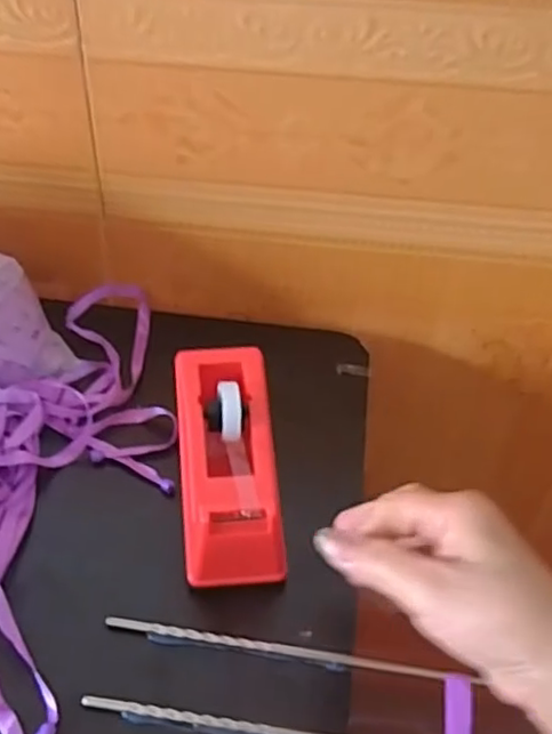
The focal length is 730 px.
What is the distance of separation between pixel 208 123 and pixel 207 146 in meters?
0.02

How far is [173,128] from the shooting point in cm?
55.5

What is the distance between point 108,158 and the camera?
0.58 meters

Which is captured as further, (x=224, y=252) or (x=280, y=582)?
(x=224, y=252)

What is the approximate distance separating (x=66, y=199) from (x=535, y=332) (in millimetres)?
407

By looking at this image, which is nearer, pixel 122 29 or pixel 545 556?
pixel 122 29

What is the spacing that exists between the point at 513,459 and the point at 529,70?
0.37 metres

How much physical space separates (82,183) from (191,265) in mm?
109

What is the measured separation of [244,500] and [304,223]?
0.909 ft

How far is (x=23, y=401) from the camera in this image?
506mm

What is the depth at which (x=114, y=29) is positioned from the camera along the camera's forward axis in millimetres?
520

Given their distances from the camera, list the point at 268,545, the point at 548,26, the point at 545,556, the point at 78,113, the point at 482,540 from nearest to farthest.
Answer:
the point at 482,540
the point at 268,545
the point at 548,26
the point at 78,113
the point at 545,556

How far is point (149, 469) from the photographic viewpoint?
1.639ft

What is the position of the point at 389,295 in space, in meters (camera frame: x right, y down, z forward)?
(0.095, -0.058, 0.637)

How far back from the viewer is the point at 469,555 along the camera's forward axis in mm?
308

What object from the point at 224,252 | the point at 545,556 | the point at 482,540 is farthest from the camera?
the point at 545,556

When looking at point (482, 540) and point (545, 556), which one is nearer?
point (482, 540)

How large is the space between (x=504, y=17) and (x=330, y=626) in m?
0.39

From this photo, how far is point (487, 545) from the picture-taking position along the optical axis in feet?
1.01

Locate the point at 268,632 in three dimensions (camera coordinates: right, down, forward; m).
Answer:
(-0.005, 0.164, 0.430)

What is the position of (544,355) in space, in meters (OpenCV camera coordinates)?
(0.232, -0.007, 0.656)

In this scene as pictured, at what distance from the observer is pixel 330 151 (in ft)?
1.84

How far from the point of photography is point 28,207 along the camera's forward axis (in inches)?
24.72
